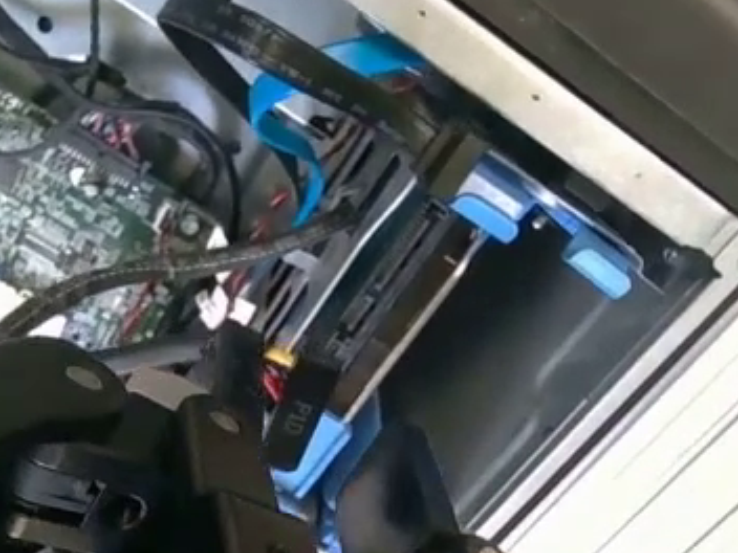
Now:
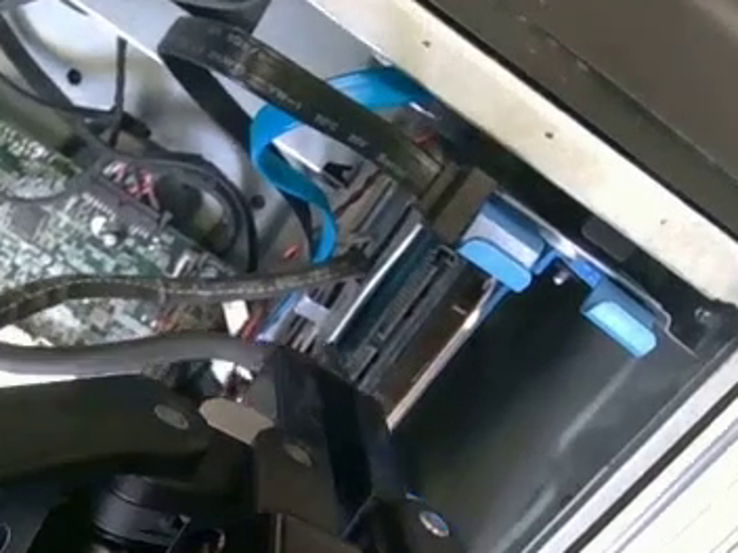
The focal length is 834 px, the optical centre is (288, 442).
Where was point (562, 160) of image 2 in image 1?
[547, 120]
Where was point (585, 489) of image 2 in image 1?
[566, 420]
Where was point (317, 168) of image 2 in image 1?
[304, 122]
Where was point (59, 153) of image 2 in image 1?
[34, 104]
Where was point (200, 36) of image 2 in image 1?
[207, 13]
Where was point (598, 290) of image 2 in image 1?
[578, 237]
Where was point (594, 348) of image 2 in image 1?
[571, 290]
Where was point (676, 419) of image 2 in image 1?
[648, 355]
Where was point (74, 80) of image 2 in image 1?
[45, 28]
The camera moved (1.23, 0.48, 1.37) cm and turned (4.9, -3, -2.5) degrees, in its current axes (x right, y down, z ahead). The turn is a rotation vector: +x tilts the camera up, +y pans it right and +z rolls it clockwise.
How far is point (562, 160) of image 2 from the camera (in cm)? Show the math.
Match in image 1: (547, 120)
Lens distortion: small
Corrected for the turn = (547, 120) rotated by (-4.9, 3, 2.5) degrees = (600, 207)
Disparity in y = 207 - 160 = 47 px
Pixels from centre = 207 - 442 = -235 px
Depth = (focal length * move down - pixels from centre * move ahead) / disparity = (834 * 0.48 - (-235) * 1.37) / 47 = (400.32 - (-321.95)) / 47 = 722.27 / 47 = 15.4 cm
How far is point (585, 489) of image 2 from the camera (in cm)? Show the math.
Match in image 1: (566, 420)
Lens distortion: small
Corrected for the turn = (566, 420) rotated by (-4.9, 3, 2.5) degrees = (615, 505)
Disparity in x = 615 - 585 = 30 px
Pixels from centre = 615 - 288 = 327 px
Depth = (focal length * move right - pixels from centre * move ahead) / disparity = (834 * 1.23 - 327 * 1.37) / 30 = (1025.82 - 447.99) / 30 = 577.83 / 30 = 19.3 cm
